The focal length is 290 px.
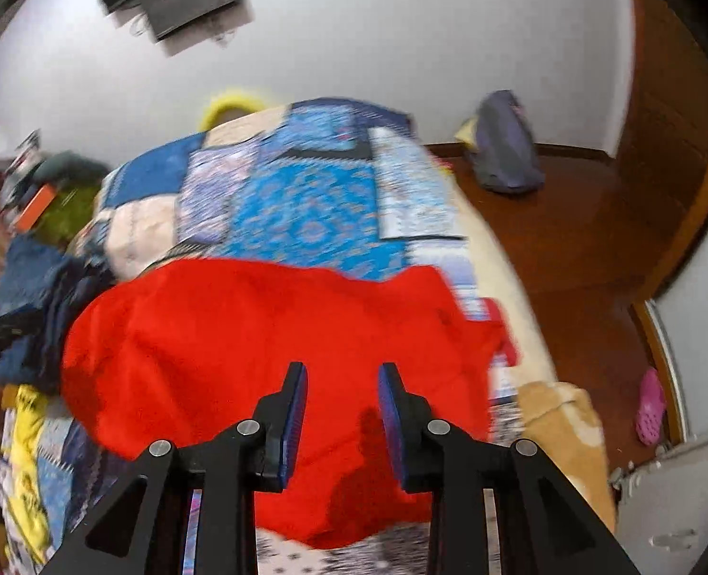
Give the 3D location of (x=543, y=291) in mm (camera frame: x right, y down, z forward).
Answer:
(623, 6, 810)

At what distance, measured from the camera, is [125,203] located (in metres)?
0.462

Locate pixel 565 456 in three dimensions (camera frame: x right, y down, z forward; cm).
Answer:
(19.6, 14.8, 17.9)

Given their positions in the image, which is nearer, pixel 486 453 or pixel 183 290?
pixel 486 453

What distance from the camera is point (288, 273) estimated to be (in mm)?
317

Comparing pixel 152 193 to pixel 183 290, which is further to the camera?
pixel 152 193

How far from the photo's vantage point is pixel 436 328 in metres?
0.246

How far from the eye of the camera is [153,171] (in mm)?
498

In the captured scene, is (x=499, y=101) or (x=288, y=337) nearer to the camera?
(x=288, y=337)

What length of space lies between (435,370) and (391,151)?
15.22 inches

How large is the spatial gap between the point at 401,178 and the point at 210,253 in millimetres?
307

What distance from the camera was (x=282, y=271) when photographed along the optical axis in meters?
0.319

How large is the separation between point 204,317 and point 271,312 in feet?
0.256

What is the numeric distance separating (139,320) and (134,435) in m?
0.136

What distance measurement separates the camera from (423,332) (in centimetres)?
24.3

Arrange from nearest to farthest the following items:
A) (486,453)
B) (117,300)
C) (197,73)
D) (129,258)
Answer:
(486,453)
(117,300)
(129,258)
(197,73)

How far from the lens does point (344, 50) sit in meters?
0.911

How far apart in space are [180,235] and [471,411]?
1.789 ft

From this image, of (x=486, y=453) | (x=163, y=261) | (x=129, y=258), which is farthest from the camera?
(x=129, y=258)

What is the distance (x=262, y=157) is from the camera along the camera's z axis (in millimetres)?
493

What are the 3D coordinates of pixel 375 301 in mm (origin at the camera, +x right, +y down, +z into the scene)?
(21, 13, 282)

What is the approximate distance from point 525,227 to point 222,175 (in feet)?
3.392

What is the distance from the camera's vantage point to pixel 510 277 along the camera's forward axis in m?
0.385
